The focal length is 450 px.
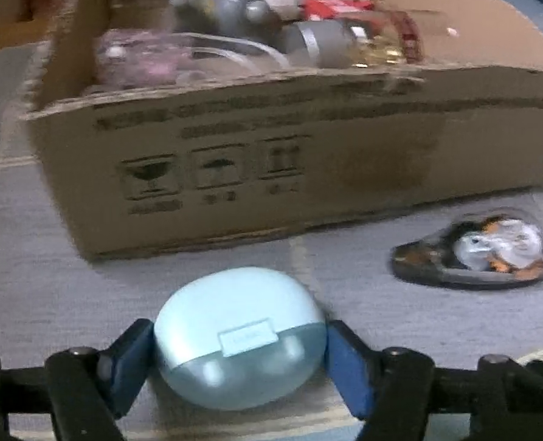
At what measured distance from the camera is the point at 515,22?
219 mm

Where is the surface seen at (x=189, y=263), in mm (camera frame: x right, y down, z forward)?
(-34, 18, 184)

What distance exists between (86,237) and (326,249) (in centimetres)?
9.9

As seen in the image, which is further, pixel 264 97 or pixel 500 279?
pixel 500 279

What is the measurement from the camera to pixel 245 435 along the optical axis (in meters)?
0.139

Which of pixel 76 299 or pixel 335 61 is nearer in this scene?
pixel 76 299

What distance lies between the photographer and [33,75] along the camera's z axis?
0.136 meters

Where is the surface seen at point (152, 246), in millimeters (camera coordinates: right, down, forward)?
(-48, 11, 180)

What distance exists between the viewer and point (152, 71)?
0.681 ft

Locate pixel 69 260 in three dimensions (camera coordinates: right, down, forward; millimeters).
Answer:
(-87, 17, 180)

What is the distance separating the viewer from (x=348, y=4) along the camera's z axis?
0.908 ft

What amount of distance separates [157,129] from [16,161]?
13.0cm

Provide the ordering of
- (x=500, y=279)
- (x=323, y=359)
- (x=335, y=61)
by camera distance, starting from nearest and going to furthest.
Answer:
(x=323, y=359), (x=500, y=279), (x=335, y=61)

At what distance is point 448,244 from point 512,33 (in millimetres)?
141

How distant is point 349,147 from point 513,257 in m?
0.094

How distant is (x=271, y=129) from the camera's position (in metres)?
0.151

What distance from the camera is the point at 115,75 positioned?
0.678 ft

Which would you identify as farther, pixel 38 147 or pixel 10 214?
pixel 10 214

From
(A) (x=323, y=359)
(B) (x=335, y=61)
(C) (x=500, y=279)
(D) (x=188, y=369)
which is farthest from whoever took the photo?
(B) (x=335, y=61)

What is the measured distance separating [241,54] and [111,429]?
168 mm

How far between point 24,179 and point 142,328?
12.7 cm

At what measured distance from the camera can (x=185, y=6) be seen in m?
0.240

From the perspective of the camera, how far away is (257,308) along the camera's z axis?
5.60 inches
